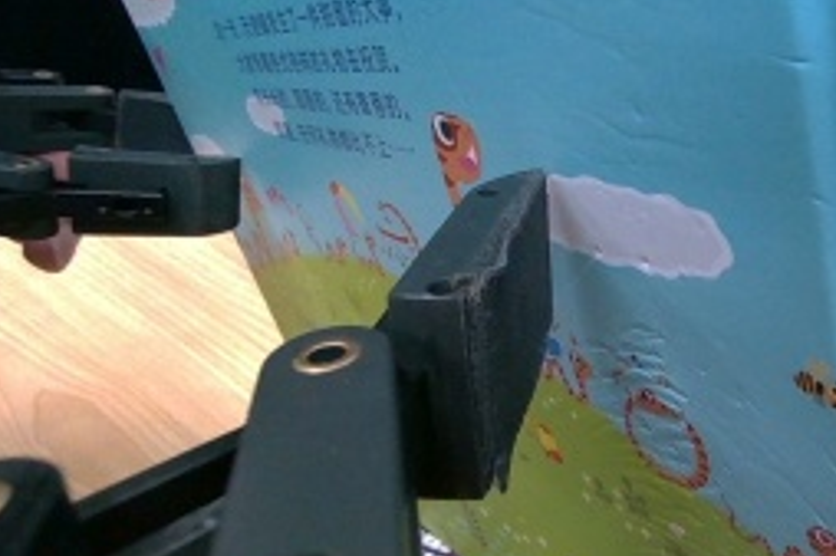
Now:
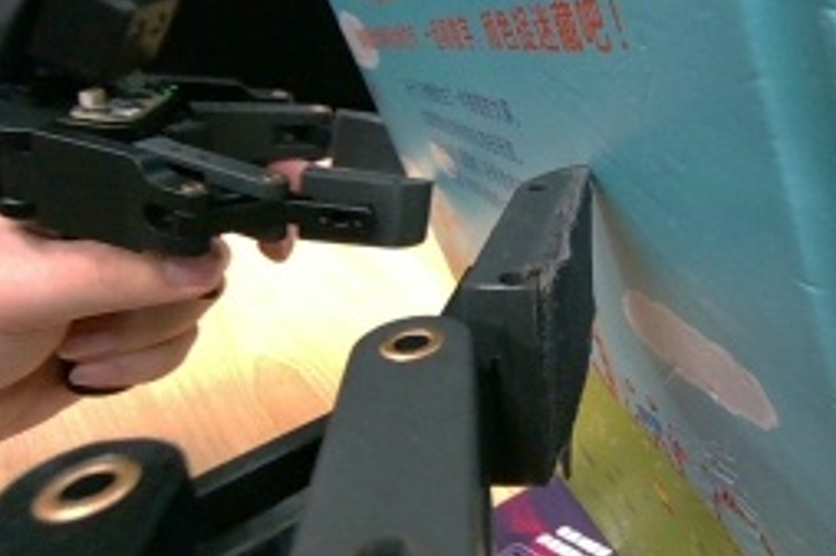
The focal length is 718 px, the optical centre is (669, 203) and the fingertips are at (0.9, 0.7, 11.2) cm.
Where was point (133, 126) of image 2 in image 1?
out of view
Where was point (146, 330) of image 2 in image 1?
out of view
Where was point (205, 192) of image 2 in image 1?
out of view
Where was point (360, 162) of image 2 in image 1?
[150, 146]
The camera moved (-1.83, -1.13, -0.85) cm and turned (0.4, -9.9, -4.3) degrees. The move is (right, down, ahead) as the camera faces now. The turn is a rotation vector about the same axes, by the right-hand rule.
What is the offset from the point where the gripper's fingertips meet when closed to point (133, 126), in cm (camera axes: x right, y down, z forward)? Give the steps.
Same point in image 1: out of view, so can't triangulate
Estimated depth ≈ 21.5 cm
Right of the camera ≈ -16.3 cm
Down from the camera ≈ -2.3 cm
From the fingertips = (right, down, depth) − fingertips = (-16.3, -2.3, 21.5) − (0.9, 0.7, 11.2) = (-17.2, -3.0, 10.3) cm
Between the fingers? no
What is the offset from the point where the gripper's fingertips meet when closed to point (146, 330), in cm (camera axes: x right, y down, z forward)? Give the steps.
Same point in image 1: out of view, so can't triangulate
Estimated depth ≈ 23.6 cm
Right of the camera ≈ -17.4 cm
Down from the camera ≈ 4.2 cm
From the fingertips = (right, down, depth) − fingertips = (-17.4, 4.2, 23.6) − (0.9, 0.7, 11.2) = (-18.3, 3.5, 12.4) cm
Between the fingers? no
